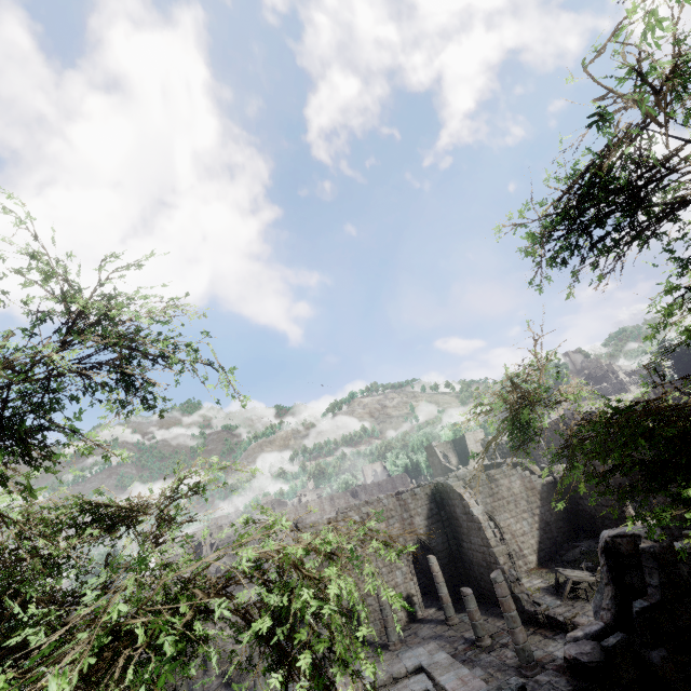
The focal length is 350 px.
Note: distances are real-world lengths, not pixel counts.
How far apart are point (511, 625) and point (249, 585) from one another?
60135 mm

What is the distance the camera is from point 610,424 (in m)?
3.04

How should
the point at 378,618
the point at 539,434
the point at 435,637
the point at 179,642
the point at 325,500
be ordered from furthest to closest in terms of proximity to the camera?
the point at 325,500, the point at 378,618, the point at 435,637, the point at 539,434, the point at 179,642

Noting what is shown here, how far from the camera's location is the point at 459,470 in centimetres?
4347

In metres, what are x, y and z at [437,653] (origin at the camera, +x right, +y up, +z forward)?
(4.22, -14.10, 15.80)

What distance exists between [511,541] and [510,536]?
0.33m

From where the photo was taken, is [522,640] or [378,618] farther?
[378,618]

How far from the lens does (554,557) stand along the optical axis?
78.8 feet

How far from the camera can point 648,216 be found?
8.80 feet

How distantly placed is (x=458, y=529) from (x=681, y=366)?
162ft

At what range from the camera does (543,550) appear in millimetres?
24281

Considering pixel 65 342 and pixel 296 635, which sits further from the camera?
pixel 65 342

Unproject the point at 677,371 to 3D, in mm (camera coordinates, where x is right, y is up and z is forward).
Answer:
(47596, -3792, 49531)

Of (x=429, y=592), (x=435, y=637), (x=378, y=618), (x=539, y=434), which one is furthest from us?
(x=429, y=592)

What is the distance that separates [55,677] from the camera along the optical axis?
5.69 feet

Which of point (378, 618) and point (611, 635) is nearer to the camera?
point (611, 635)

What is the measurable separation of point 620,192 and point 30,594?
5887mm

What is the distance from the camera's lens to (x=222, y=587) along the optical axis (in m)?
3.04

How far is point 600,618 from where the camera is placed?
6.17 metres

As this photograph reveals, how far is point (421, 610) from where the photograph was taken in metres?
21.5

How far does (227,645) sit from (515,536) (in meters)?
22.1

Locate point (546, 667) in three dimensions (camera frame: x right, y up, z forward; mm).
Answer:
(7636, -12221, 13102)

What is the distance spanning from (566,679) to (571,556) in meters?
22.7
